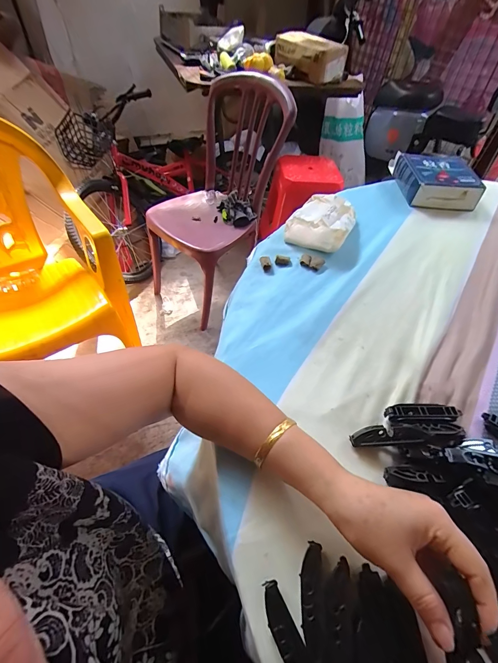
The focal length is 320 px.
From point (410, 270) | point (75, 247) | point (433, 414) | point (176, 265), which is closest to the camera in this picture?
point (433, 414)

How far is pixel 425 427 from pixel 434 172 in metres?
0.596

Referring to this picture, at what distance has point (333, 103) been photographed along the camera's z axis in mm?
1913

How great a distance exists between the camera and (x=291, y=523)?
29.6 cm

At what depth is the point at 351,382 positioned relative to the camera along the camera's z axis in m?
0.391

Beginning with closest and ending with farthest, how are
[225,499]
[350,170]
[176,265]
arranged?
[225,499] < [176,265] < [350,170]

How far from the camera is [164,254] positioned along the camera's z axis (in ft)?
6.272

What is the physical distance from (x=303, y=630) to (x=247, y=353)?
26.5 centimetres

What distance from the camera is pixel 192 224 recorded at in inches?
53.75

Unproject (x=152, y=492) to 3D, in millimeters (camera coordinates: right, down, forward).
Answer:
(-154, 257, 506)

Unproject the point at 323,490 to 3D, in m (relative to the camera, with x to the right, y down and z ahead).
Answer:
(0.059, 0.126, 0.250)

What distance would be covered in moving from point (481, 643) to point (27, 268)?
1433 mm

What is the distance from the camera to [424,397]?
0.385 meters

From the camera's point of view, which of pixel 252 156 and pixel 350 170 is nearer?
pixel 252 156

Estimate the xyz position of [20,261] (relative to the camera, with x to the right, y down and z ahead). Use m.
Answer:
(-0.842, -0.257, 1.172)

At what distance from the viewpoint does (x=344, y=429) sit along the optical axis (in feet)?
1.161

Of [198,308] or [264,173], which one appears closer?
[264,173]

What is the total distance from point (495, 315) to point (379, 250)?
203 millimetres

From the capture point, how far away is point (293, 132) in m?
2.125

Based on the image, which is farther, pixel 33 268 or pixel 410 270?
pixel 33 268

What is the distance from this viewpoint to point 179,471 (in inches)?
17.15

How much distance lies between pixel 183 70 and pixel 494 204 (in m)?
1.680

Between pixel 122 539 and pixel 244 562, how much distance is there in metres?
0.113
